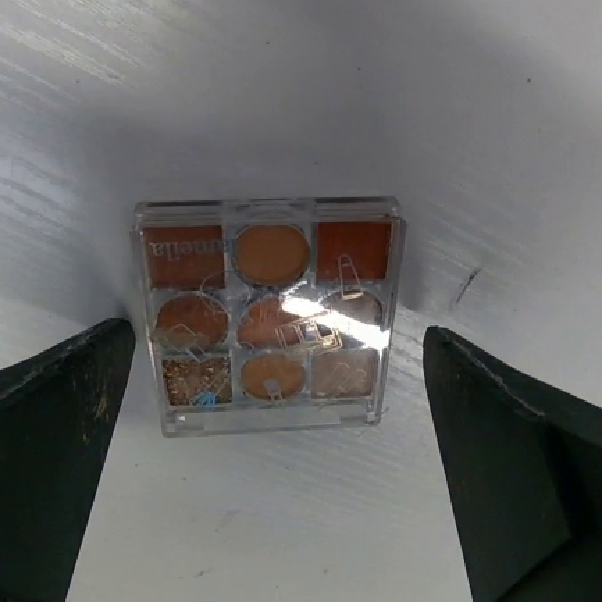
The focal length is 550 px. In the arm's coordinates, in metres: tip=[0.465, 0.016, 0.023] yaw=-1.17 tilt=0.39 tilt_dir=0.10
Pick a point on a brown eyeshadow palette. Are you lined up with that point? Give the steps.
Brown eyeshadow palette: at (270, 292)
Going straight down, the gripper lands at: (273, 329)
Offset right in the picture ≈ 0.000 m
Offset up in the picture ≈ 0.013 m
Picture right, in the arm's axes = (cos(yaw), sin(yaw)) = (cos(-1.17), sin(-1.17)) = (0.390, -0.921)
Picture up, in the arm's axes = (-sin(yaw), cos(yaw)) = (0.921, 0.390)
Move = offset right * picture right + offset up * picture up = 0.000 * (0.390, -0.921) + 0.013 * (0.921, 0.390) = (0.012, 0.005) m
New position = tip + move = (0.465, 0.016) + (0.012, 0.005) = (0.477, 0.021) m
Length of the move = sqrt(0.012^2 + 0.005^2) = 0.013 m
Lined up (within 0.02 m)? 0.013 < 0.02, so yes
